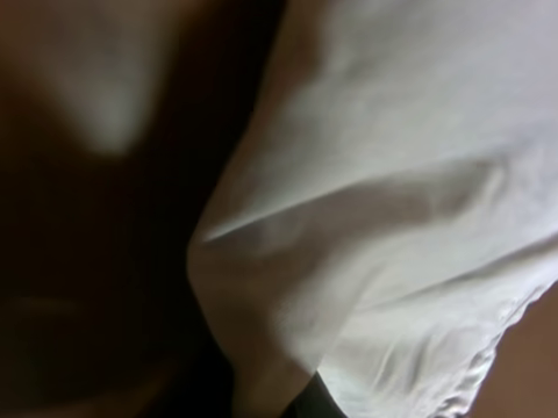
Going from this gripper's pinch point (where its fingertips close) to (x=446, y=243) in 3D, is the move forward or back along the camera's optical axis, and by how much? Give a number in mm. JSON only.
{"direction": "forward", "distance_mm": 54}

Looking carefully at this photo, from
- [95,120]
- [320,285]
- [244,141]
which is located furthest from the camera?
[320,285]

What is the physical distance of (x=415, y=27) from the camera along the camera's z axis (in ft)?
0.370

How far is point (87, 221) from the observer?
7.2 centimetres

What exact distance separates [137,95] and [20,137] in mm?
21

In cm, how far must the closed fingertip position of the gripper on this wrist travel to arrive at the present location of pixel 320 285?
2.8

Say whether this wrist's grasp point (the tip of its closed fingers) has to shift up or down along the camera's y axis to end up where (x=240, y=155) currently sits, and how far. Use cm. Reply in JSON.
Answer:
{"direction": "up", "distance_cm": 4.7}

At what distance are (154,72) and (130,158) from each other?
0.055ft

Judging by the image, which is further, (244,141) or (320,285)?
(320,285)

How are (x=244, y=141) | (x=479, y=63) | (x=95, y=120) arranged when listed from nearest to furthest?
(x=95, y=120), (x=244, y=141), (x=479, y=63)

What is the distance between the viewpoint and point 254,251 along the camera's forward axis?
0.312 feet

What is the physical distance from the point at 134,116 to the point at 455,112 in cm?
11.1

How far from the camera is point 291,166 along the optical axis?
98 mm

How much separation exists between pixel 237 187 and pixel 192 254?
0.062 ft

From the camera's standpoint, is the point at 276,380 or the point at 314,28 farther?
the point at 314,28

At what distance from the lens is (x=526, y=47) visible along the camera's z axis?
0.145 metres

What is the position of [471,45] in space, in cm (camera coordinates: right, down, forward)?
(6.3, -5.4, 12.9)

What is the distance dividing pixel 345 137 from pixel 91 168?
68mm

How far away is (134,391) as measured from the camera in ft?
0.351

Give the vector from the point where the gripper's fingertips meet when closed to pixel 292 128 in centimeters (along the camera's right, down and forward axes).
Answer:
(1.0, -5.5, 0.1)

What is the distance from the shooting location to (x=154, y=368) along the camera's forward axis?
107 mm

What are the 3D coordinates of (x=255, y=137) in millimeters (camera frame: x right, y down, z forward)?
(-6, -17, 90)

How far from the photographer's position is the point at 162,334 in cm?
10.1

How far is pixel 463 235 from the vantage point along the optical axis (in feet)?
0.498

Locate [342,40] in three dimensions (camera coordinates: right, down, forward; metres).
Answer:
(0.016, -0.044, 0.099)

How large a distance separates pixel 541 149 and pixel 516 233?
38 millimetres

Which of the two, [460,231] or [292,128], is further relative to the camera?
[460,231]
